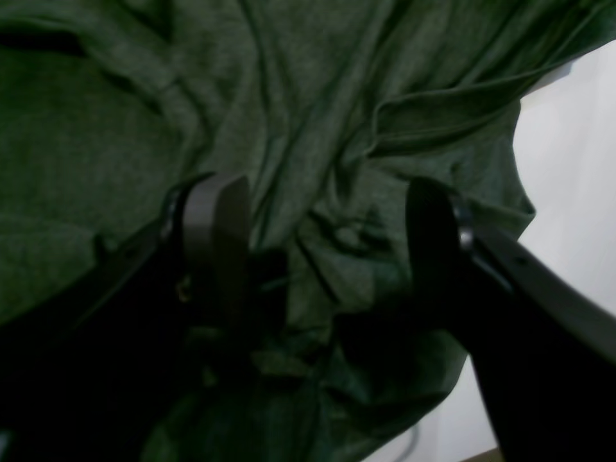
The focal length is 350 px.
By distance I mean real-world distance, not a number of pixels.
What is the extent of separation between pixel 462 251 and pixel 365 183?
5.6 cm

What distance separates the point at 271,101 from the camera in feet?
0.405

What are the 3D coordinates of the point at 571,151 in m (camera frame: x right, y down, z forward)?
(0.142, -0.043, 0.183)

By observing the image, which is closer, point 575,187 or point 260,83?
point 260,83

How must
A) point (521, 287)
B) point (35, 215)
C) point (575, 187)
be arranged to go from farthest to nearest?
1. point (575, 187)
2. point (35, 215)
3. point (521, 287)

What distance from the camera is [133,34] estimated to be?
12.4 centimetres

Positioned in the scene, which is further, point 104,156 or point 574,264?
point 574,264

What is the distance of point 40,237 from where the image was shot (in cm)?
11.2

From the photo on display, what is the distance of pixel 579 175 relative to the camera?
0.187 m

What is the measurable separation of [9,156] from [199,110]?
0.202ft

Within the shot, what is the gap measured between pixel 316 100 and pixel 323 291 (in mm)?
71

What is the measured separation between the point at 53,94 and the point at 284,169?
8.3 cm

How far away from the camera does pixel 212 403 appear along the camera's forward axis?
0.146 metres

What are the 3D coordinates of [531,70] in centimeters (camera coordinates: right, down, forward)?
(9.5, -6.8, 14.5)

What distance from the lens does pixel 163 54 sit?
0.127 metres

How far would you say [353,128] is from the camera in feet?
0.422

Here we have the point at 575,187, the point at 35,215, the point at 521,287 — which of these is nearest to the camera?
the point at 521,287

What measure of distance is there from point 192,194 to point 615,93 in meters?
0.232

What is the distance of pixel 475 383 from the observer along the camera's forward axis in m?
0.189

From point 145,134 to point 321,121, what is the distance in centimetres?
6.2

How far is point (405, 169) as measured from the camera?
135 mm

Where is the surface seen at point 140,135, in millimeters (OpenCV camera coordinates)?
(-58, -33, 125)

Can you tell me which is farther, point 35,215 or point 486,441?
point 486,441
